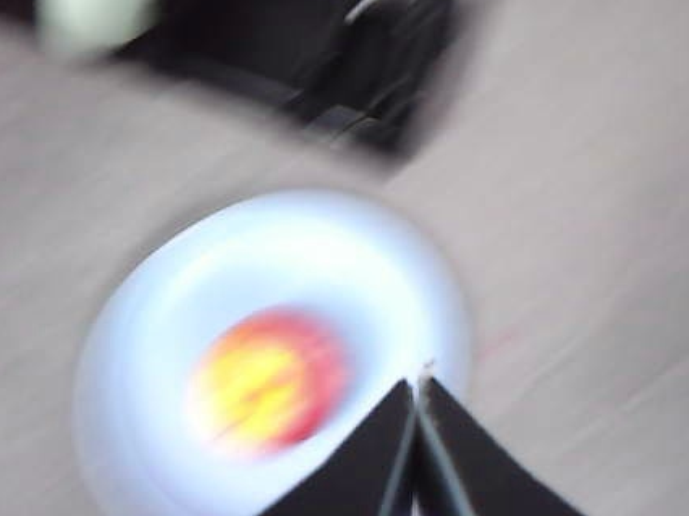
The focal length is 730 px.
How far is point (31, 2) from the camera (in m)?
0.487
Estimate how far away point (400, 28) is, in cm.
49.7
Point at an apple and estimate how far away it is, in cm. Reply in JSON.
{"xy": [266, 380], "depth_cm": 36.9}
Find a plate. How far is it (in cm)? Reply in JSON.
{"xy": [135, 374], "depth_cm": 42.5}
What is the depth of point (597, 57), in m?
0.525
